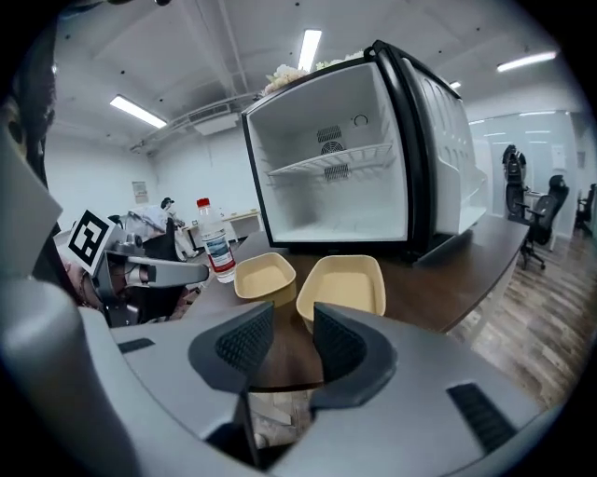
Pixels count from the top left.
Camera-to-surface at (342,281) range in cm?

about 26 centimeters

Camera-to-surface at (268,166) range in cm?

about 43 centimeters

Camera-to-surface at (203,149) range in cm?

about 291 centimeters

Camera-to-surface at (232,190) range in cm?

about 325 centimeters

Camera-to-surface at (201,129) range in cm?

about 239 centimeters

